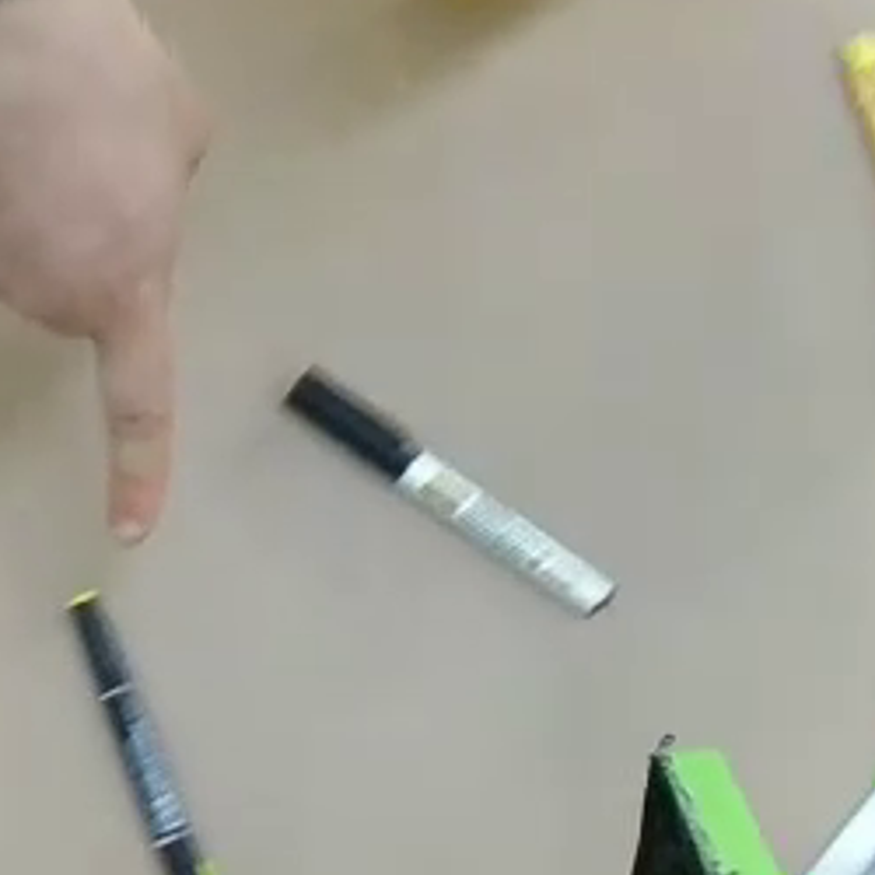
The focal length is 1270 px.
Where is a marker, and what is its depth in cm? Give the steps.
Pixel: (344, 414)
Endpoints: (294, 383), (600, 605)
Size in the image = √((600 - 294)² + (605 - 383)²) = 378 px
Actual size ≈ 13.7 cm
Depth = focal length × actual size / size in the image = 1270 × 13.7 / 378 = 46.0 cm
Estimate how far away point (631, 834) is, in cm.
42.3
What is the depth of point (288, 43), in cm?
51.1
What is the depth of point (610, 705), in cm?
43.7
